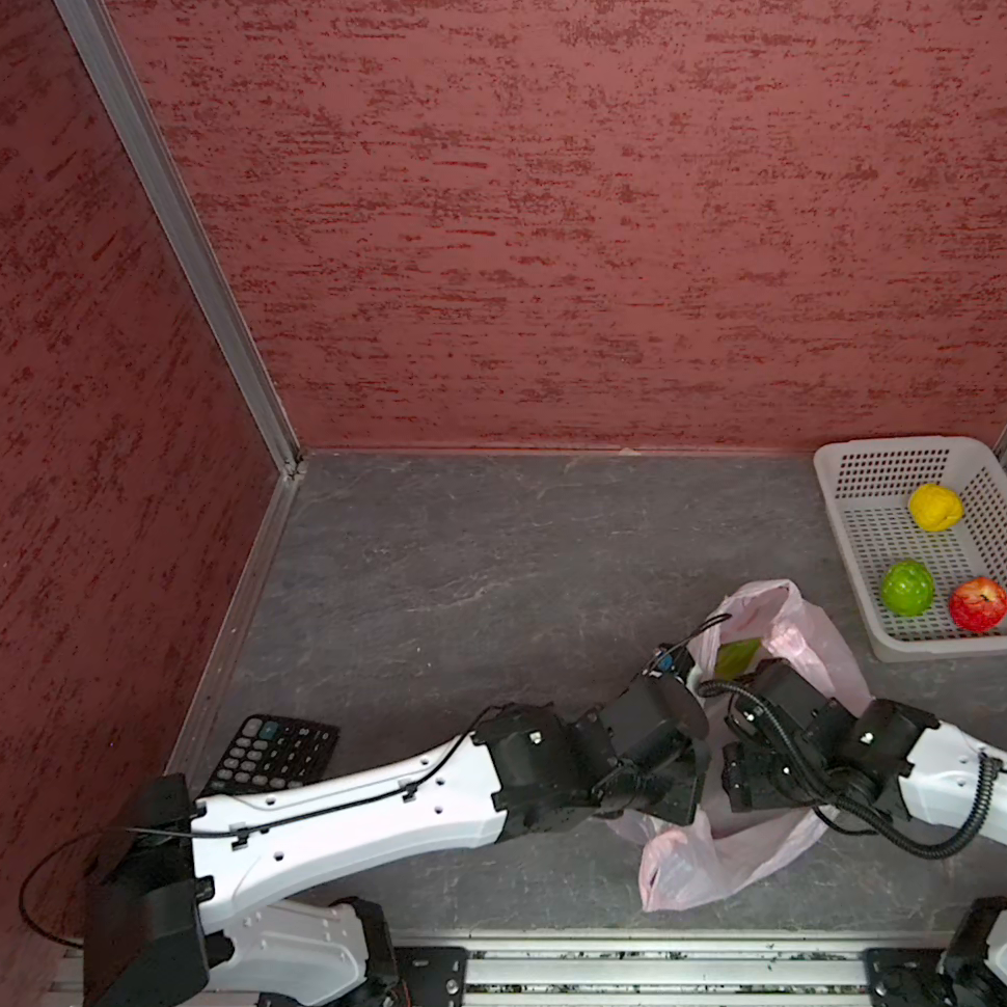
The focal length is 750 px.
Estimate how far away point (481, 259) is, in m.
0.998
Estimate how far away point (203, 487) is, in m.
1.033
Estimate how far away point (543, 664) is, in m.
0.993
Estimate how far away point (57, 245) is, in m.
0.762
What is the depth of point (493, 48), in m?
0.802
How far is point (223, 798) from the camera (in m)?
0.442
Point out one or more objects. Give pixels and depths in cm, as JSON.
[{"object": "aluminium front rail", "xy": [772, 990], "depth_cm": 76.5}]
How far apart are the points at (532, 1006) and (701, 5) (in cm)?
102.4
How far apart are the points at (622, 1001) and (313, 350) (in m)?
0.943
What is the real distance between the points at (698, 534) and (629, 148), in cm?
53.5
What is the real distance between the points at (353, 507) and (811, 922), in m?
0.852
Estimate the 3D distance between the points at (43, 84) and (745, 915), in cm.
110.7
